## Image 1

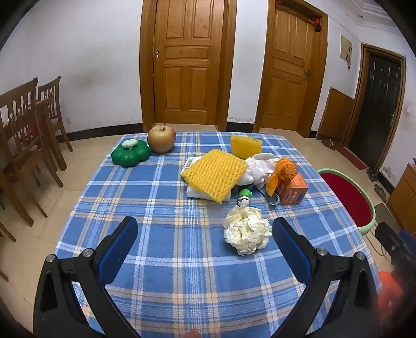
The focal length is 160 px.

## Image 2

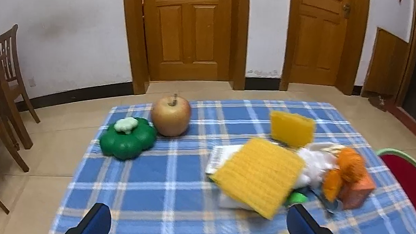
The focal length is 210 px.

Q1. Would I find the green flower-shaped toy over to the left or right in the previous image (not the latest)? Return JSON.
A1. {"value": "left"}

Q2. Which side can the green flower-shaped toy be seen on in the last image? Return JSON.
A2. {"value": "left"}

